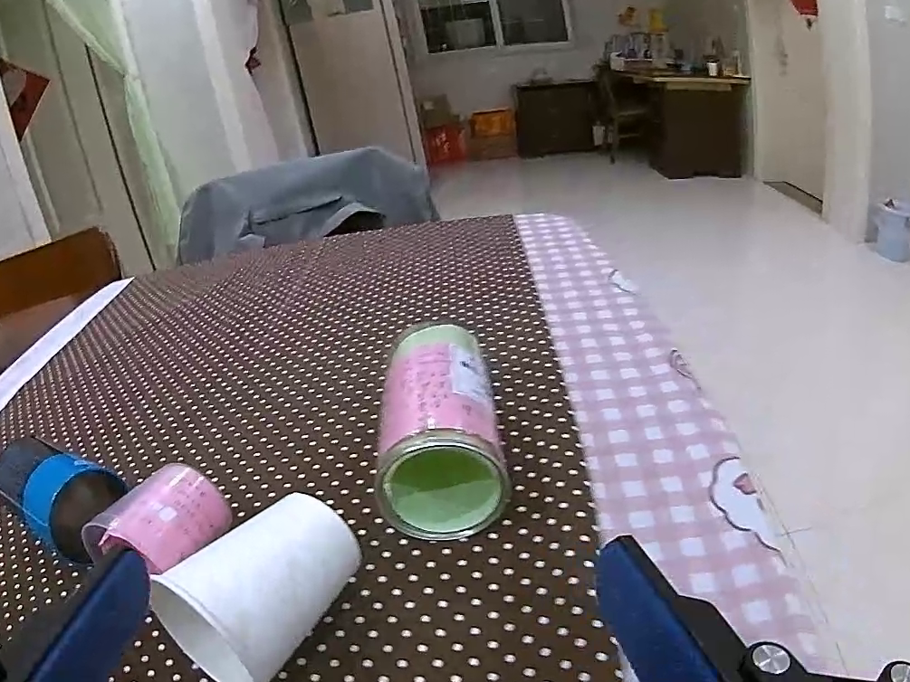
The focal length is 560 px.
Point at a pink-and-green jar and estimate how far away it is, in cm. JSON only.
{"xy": [443, 437], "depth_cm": 26.9}
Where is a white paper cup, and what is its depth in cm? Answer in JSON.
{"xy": [253, 595], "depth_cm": 21.7}
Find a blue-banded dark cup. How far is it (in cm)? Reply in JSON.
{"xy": [53, 500], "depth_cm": 28.8}
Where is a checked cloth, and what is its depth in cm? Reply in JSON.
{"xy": [642, 410], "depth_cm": 34.7}
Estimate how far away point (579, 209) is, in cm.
288.6
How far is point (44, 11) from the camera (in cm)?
171.0
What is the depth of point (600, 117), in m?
3.891
